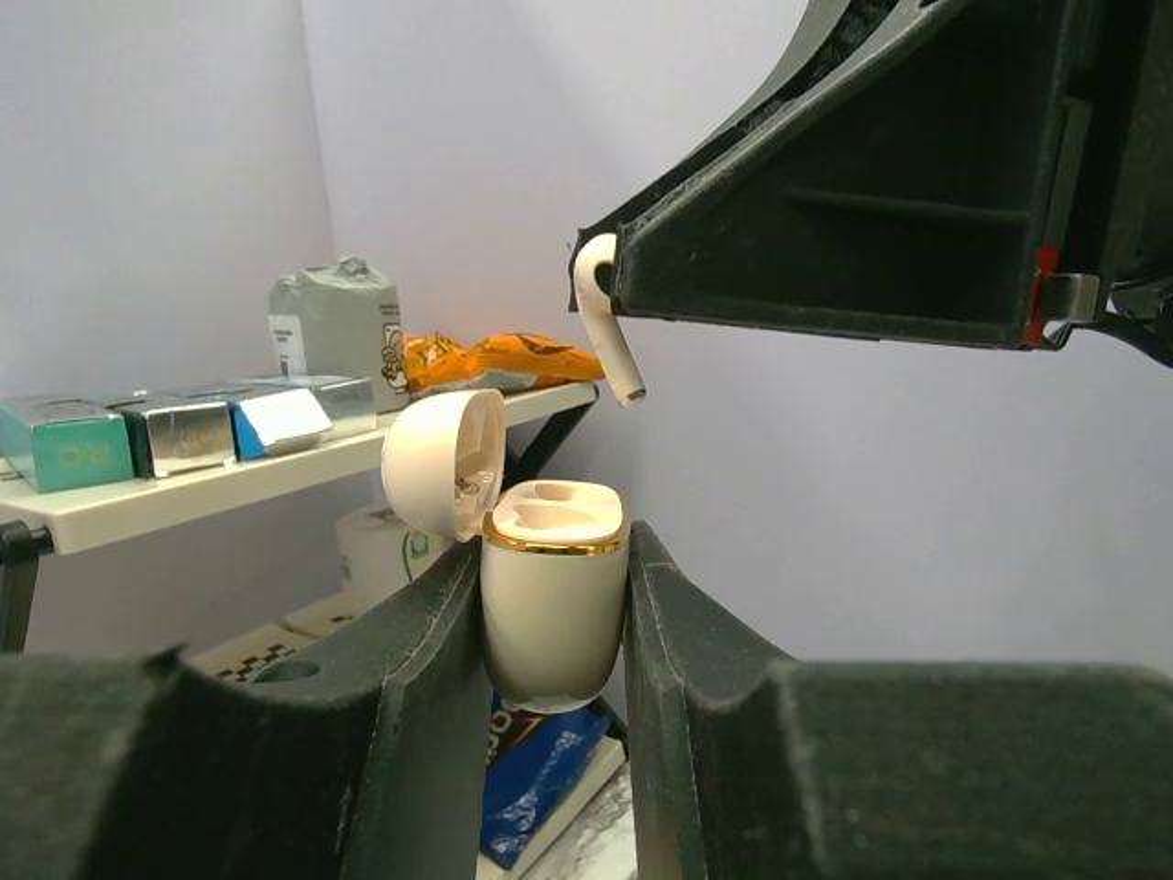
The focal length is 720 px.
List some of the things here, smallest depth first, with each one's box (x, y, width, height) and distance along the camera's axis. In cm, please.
1. green box: [0, 396, 134, 97]; 40.5 cm
2. silver black box: [103, 392, 133, 86]; 42.3 cm
3. gray paper package: [269, 257, 140, 155]; 60.3 cm
4. white paper roll: [335, 504, 114, 108]; 67.3 cm
5. orange snack bag: [405, 334, 198, 62]; 69.4 cm

